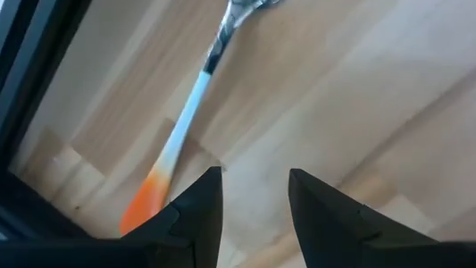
Along the tool axis, the black frame rail located at [22, 72] sits beyond the tool tip by 3.4 cm.
The approach depth from the fingertips to the fork located at [209, 64] is about 2.6 cm.
In its own frame, the gripper should go toward the black frame rail located at [22, 72] by 10.4 cm to the left and 3.5 cm up.
The left/right gap between the gripper fingers and the fork located at [209, 64] measures 1.9 cm to the left.
In the tool frame, the up-or-down offset from the tool line to the fork located at [209, 64] is 4.0 cm up.
